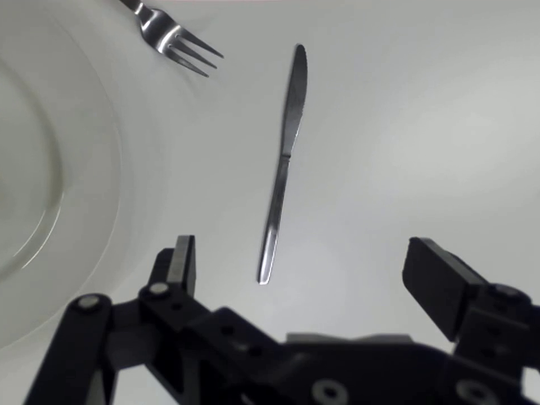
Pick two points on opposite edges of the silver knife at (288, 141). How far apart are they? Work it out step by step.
Real size ≈ 20.9 cm
Edges: (264, 284), (304, 47)
Apparent size = sqrt((304 - 264)^2 + (284 - 47)^2) = 240 px
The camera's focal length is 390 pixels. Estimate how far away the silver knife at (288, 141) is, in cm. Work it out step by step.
Distance = focal length * real size / apparent size = 390 * 20.9 / 240 = 34.0 cm
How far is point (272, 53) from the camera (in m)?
0.312
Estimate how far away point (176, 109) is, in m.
0.294
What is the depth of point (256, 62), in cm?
30.9
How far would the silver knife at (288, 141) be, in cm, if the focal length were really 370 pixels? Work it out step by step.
Distance = focal length * real size / apparent size = 370 * 20.9 / 240 = 32.2 cm
